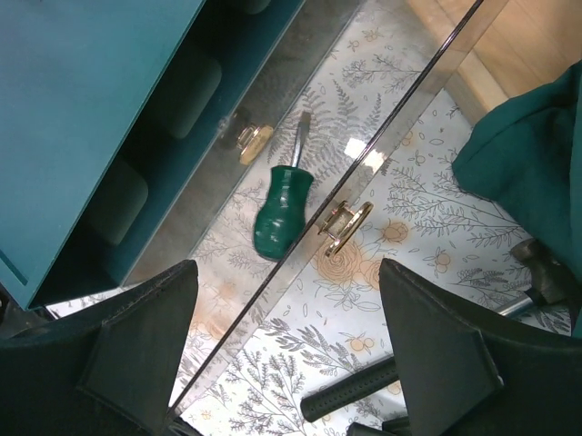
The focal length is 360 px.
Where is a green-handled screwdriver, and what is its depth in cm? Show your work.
Pixel: (279, 222)
Opposite edges: (271, 180), (308, 192)
Span in pixels = √((308 − 271)² + (192 − 180)²) = 39 px
Physical span ≈ 2.3 cm
Distance = focal length × physical span ÷ span in pixels = 360 × 2.3 ÷ 39 = 21.2 cm
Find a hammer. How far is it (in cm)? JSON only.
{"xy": [552, 277], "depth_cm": 25.6}
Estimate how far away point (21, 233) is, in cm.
22.6
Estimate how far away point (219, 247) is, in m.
0.363
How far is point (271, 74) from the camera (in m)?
0.342
